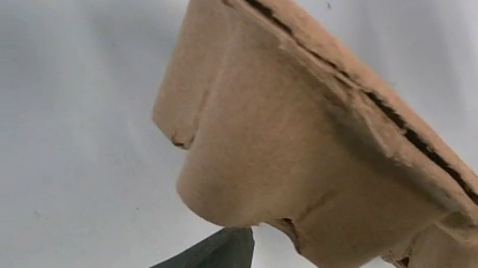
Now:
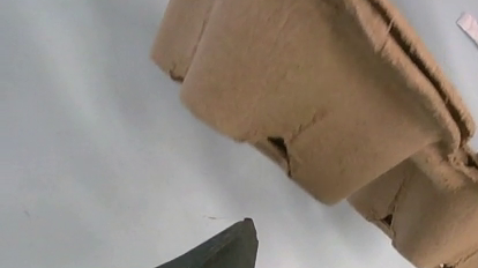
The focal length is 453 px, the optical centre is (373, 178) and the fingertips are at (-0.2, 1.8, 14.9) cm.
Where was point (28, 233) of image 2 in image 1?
[33, 234]
